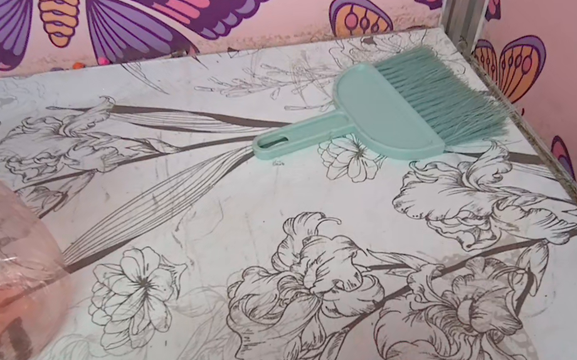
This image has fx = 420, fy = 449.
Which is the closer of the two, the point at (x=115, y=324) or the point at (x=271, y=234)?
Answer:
The point at (x=115, y=324)
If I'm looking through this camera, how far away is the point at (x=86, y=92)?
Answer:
39.1 cm
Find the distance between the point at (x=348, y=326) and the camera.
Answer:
22.9 cm
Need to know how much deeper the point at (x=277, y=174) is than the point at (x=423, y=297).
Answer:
7.5 cm
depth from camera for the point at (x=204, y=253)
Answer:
26.9 cm
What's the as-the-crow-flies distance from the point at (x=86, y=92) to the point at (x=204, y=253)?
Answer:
20.6 cm
